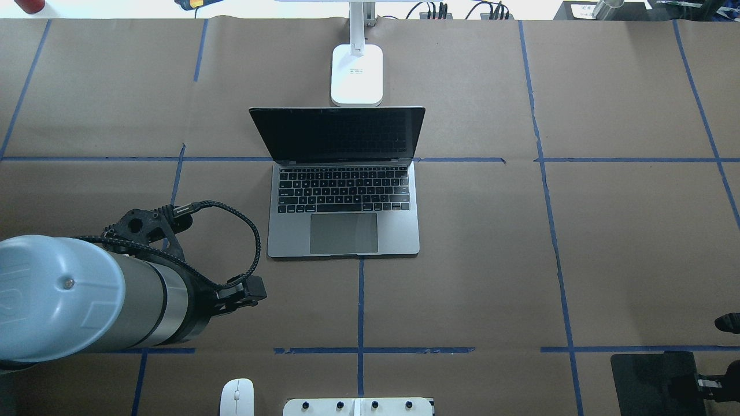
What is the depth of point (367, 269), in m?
0.810
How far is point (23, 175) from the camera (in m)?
0.868
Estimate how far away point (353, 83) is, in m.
0.937
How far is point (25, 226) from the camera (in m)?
0.830
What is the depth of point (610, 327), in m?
0.777
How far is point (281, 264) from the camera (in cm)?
81.4
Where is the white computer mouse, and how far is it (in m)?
(237, 394), 0.707 m
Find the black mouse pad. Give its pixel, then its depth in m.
(669, 383), 0.737 m
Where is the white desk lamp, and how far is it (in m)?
(356, 67), 0.961 m
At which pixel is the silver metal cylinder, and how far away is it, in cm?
(603, 8), 107.7 cm
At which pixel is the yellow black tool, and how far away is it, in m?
(188, 5), 1.192 m
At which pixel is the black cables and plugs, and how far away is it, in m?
(498, 11), 1.132 m
